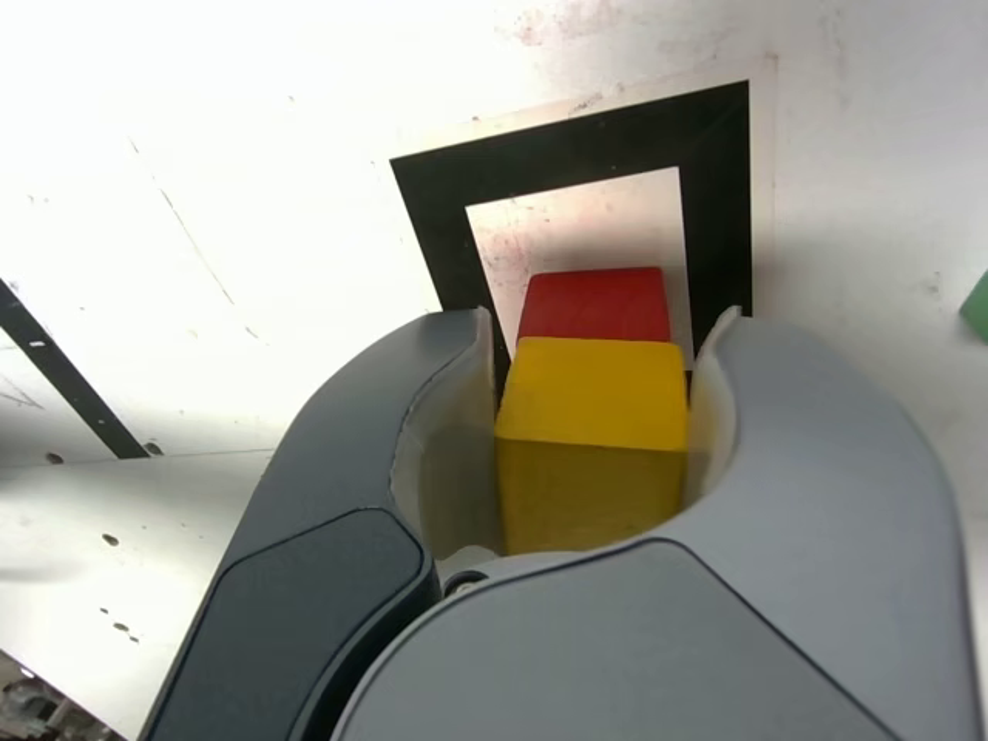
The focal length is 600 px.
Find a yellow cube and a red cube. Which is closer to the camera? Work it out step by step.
Yellow cube: pixel (592, 417), depth ≈ 12.6 cm
Red cube: pixel (584, 304), depth ≈ 17.0 cm
Comparison: 12.6 < 17.0
Closer: yellow cube
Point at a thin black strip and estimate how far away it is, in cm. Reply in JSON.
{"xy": [25, 328], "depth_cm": 24.5}
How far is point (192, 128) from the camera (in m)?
0.179
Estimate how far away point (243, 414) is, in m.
0.255
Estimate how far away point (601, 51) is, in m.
0.148
